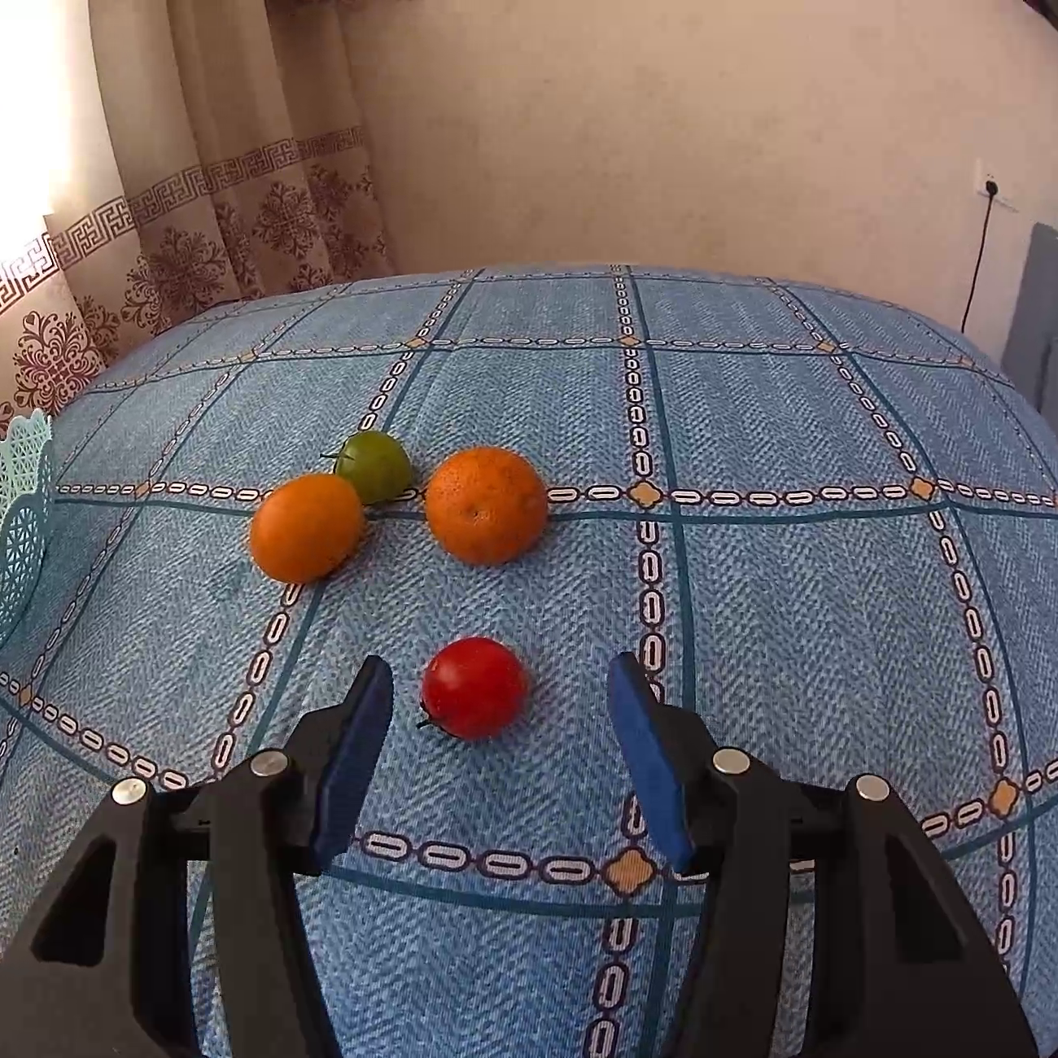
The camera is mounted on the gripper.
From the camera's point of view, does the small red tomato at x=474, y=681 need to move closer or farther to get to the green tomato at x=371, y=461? farther
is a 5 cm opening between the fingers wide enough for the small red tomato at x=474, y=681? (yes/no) yes
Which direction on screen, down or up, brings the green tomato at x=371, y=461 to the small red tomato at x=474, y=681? down
